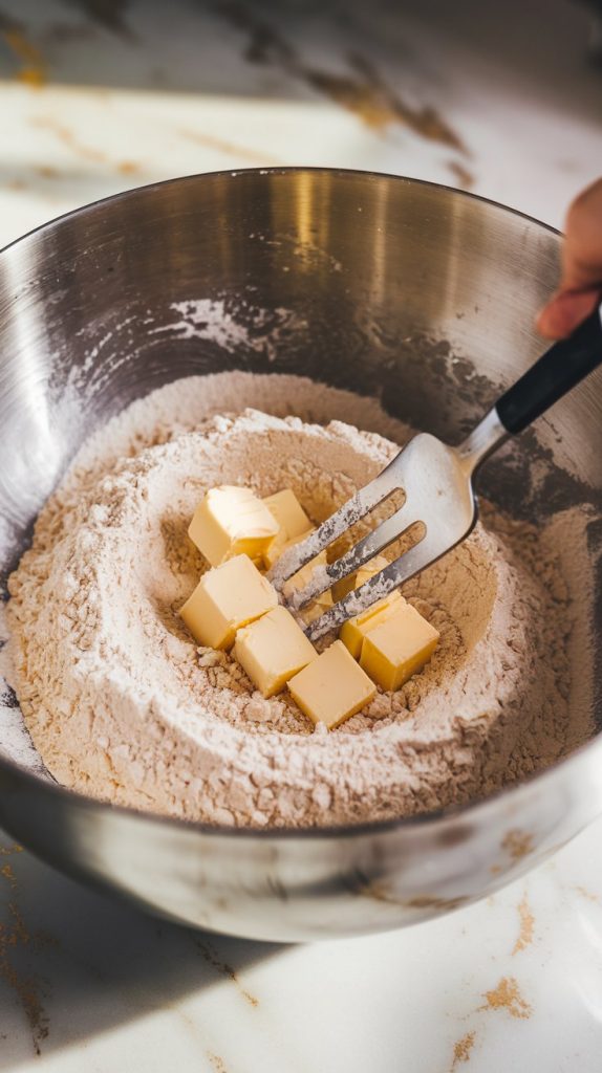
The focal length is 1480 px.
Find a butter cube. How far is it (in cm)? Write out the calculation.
Pixel: (228, 601)
Endpoints: (192, 634), (259, 573)
Span in pixels = sqrt((259 - 192)**2 + (634 - 573)**2) = 91 px
Real span ~ 2.3 cm
Depth = focal length * real span / span in pixels = 1480 * 2.3 / 91 = 37.4 cm
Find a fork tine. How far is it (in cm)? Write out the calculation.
Pixel: (334, 527)
Endpoints: (272, 582), (396, 472)
Span in pixels = sqrt((396 - 272)**2 + (582 - 472)**2) = 166 px
Real span ~ 4.3 cm
Depth = focal length * real span / span in pixels = 1480 * 4.3 / 166 = 38.3 cm
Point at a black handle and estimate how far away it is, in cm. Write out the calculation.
Pixel: (553, 374)
Endpoints: (502, 423), (601, 326)
Span in pixels = sqrt((601 - 502)**2 + (423 - 326)**2) = 139 px
Real span ~ 3.1 cm
Depth = focal length * real span / span in pixels = 1480 * 3.1 / 139 = 33.0 cm
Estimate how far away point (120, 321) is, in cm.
42.7
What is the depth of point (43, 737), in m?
0.360
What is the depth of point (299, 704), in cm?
37.3
